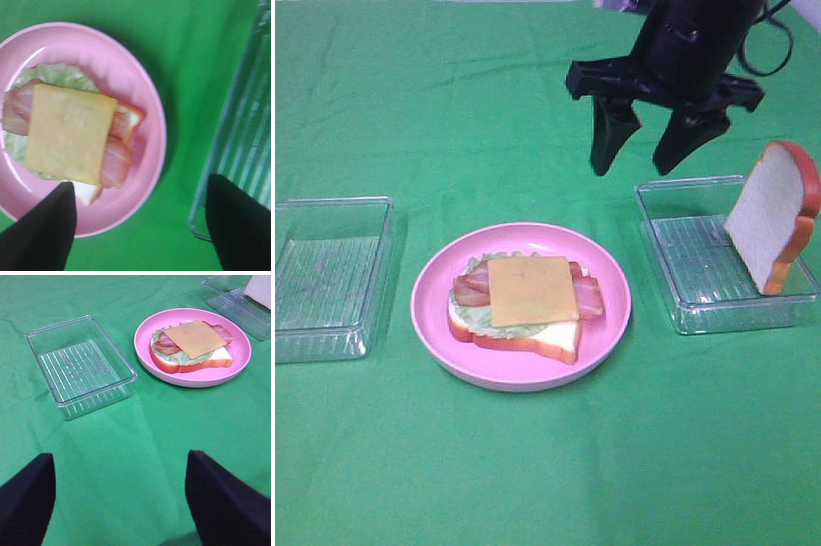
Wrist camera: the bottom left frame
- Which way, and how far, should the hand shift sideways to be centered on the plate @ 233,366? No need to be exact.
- 0.21 m right
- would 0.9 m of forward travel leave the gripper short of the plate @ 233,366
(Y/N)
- N
